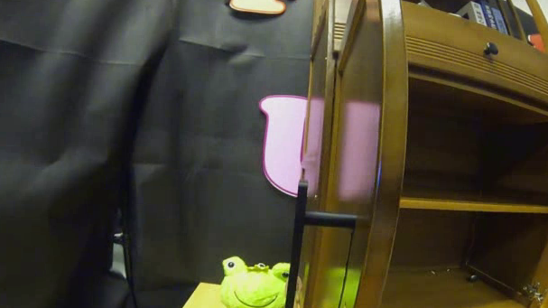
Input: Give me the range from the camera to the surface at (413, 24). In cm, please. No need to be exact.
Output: 36 cm
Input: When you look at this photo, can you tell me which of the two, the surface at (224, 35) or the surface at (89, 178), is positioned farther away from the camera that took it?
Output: the surface at (224, 35)
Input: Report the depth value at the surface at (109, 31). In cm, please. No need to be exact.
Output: 42 cm
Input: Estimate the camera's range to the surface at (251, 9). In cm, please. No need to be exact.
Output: 75 cm
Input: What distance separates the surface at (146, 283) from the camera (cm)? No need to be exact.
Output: 58 cm
